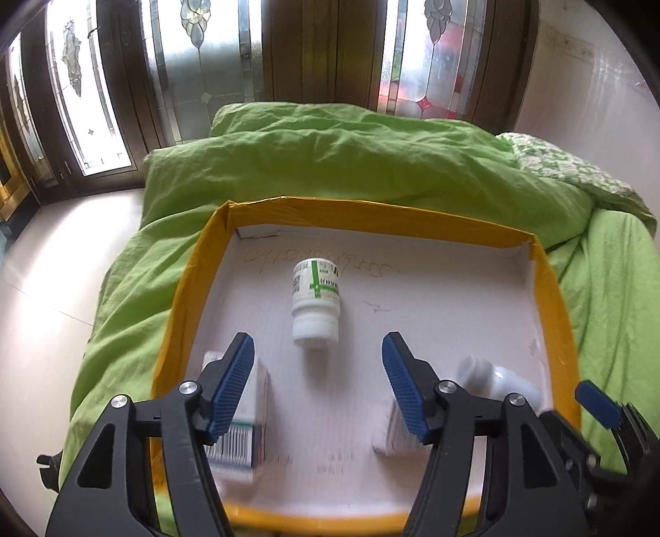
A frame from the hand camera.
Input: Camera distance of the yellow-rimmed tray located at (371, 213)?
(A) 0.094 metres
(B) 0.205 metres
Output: B
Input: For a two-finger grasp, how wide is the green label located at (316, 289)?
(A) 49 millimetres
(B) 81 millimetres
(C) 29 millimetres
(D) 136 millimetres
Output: C
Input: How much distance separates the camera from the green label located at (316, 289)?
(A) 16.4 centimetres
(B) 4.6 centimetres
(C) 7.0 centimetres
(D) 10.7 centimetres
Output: A
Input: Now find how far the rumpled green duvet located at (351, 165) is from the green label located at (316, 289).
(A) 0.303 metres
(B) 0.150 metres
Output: B
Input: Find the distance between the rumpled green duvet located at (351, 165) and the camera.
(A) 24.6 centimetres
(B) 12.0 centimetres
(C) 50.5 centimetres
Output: A
